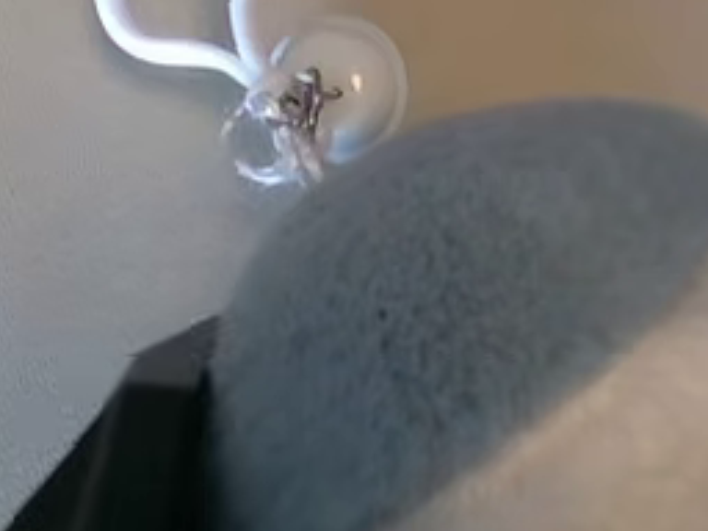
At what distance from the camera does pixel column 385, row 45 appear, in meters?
~0.178 meters.
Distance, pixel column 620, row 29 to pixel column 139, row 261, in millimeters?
~88 millimeters.
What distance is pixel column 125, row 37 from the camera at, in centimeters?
~17.4 centimeters.
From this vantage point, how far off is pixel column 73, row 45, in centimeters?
~17.7 centimeters.
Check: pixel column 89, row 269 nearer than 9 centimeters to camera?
No.
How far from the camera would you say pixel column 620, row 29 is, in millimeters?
~183 millimeters.
